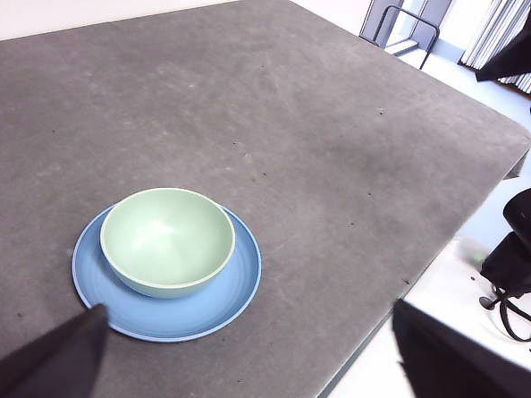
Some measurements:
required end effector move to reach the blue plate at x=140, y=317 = Left by 4 inches, then down by 7 inches, then forward by 10 inches
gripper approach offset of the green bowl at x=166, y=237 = 13 inches
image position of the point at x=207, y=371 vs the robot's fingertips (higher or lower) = Lower
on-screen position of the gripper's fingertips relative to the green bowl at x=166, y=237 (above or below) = Below
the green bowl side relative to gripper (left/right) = Left
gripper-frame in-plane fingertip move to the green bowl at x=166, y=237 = Left by 4 inches, then down by 5 inches
